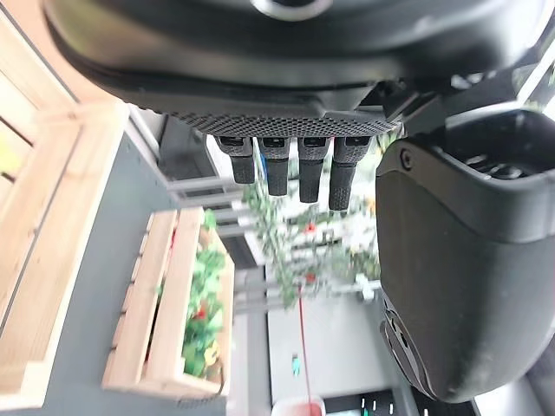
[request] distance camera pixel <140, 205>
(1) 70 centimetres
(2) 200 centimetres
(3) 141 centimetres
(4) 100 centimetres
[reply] 1
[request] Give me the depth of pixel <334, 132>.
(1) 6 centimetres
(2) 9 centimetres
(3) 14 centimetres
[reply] 2
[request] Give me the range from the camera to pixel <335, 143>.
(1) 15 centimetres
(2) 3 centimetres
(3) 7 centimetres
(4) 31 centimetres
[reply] 1
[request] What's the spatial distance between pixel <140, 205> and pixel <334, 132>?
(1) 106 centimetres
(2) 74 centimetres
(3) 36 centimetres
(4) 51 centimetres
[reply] 2
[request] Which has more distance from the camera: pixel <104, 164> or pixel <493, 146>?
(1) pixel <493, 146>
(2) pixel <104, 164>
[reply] 2
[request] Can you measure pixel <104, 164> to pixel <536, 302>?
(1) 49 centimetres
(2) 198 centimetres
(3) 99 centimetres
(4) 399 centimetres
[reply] 1
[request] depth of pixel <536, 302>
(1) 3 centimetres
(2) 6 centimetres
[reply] 2
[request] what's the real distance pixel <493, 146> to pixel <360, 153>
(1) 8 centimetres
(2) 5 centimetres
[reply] 1
